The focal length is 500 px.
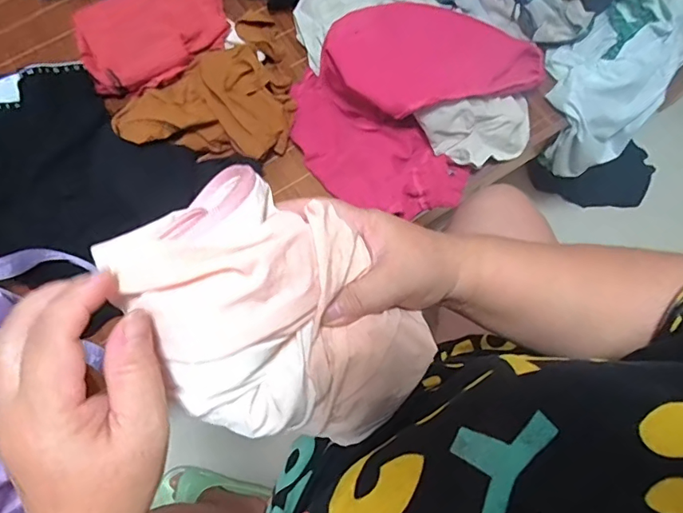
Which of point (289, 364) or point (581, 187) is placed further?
point (581, 187)

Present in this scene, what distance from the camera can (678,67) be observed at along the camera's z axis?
2.583 feet

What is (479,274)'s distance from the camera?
0.33 meters

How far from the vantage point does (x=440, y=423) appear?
260 mm

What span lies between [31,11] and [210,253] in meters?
0.92

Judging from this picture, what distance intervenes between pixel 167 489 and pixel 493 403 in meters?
0.94

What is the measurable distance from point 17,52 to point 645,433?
104.7cm

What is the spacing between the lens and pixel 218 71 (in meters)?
0.74

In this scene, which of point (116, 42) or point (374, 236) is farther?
point (116, 42)

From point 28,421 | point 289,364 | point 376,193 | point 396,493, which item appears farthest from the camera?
point 376,193

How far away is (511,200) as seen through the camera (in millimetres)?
641

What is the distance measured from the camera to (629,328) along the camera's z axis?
0.32 meters

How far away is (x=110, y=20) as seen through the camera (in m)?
0.83

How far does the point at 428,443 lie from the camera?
254 millimetres

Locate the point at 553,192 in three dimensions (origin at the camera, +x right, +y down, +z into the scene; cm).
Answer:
(52.0, -15.5, 121.7)

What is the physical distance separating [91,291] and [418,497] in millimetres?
183

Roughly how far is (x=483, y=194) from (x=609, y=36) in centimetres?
40.0

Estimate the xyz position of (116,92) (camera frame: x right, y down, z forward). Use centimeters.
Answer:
(-36.3, -26.4, 81.4)

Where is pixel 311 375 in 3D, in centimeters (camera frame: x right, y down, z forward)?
(-1.8, 7.0, 29.4)

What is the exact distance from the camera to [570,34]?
781 mm

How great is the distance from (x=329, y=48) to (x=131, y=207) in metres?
0.37

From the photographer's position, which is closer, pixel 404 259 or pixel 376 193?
pixel 404 259

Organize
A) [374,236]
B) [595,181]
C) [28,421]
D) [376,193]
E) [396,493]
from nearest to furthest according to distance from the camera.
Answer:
1. [28,421]
2. [396,493]
3. [374,236]
4. [376,193]
5. [595,181]
